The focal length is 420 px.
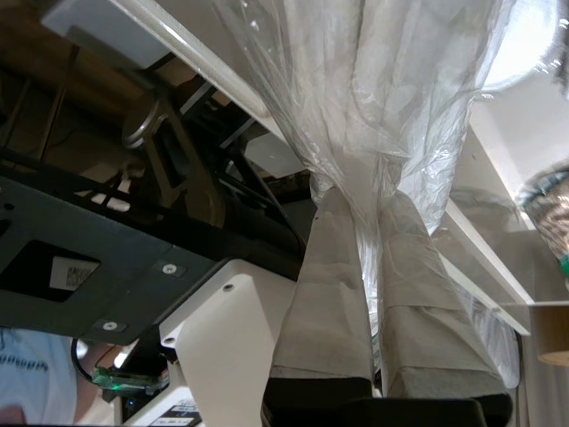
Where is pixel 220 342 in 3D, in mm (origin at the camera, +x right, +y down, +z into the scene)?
(-62, 127, 416)

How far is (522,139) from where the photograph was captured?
55.2 centimetres

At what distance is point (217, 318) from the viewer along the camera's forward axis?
423 mm

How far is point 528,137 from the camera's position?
54.4 centimetres

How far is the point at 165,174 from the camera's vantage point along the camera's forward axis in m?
0.618

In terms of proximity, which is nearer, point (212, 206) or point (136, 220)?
point (136, 220)

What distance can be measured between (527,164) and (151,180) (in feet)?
1.843

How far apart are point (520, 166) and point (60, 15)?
0.731 meters

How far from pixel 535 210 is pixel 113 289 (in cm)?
62.5

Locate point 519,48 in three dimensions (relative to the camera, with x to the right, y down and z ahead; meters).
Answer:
(0.214, -0.151, 0.361)

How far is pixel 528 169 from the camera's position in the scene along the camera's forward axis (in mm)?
615

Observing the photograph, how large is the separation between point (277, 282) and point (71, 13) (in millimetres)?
518

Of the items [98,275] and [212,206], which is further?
[212,206]

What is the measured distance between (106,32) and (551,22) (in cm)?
61.2

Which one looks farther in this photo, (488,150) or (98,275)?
(488,150)

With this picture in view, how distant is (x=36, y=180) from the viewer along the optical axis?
0.295 metres

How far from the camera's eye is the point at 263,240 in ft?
1.539

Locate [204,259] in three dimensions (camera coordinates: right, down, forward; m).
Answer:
(-0.071, 0.042, 0.388)

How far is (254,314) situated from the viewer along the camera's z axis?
0.401 meters

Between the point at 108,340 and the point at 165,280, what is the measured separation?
0.100 m

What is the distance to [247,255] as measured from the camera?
43.3 centimetres
